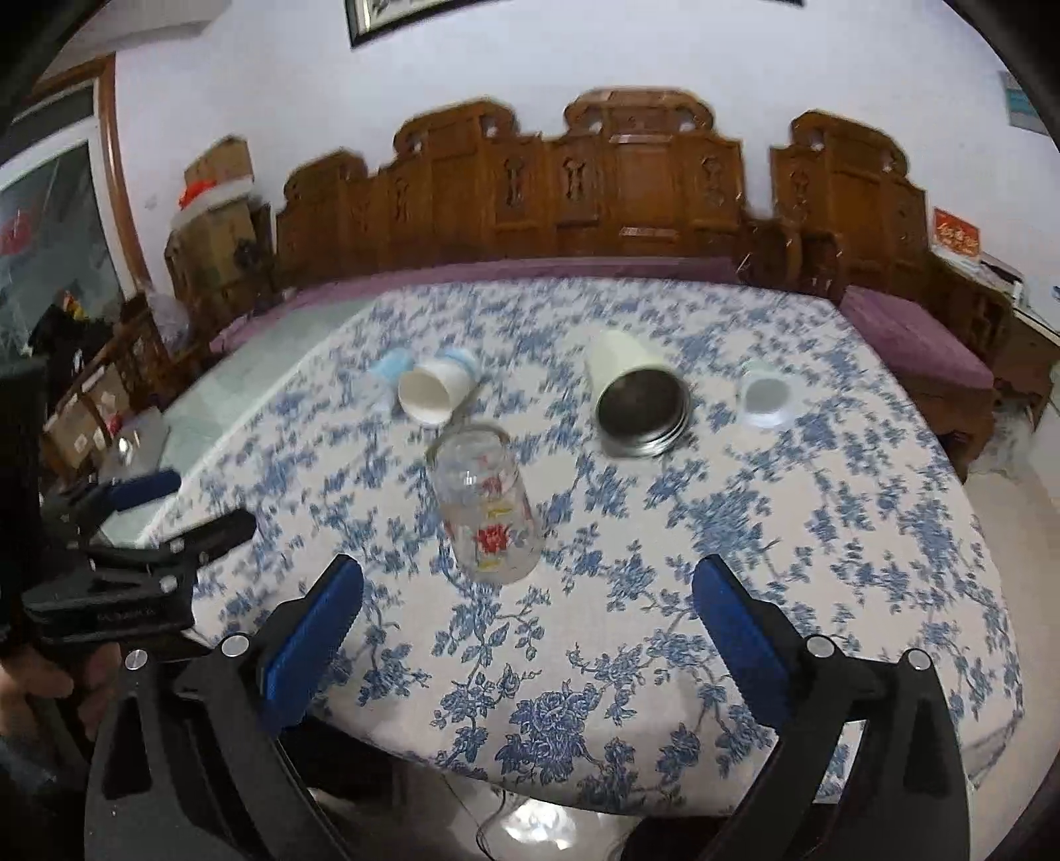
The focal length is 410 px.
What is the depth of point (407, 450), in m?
0.415
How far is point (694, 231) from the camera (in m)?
1.155
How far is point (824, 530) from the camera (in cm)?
26.8
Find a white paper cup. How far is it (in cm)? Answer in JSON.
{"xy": [436, 387], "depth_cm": 41.9}
